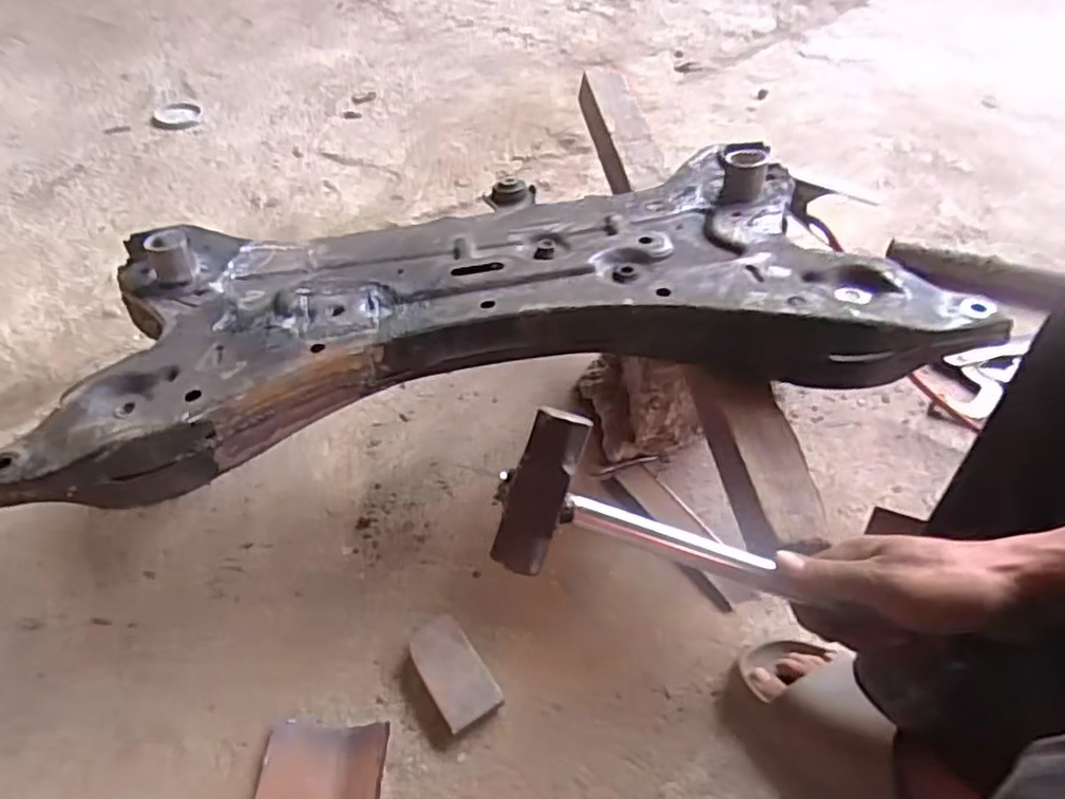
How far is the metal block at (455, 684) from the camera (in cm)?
66.7
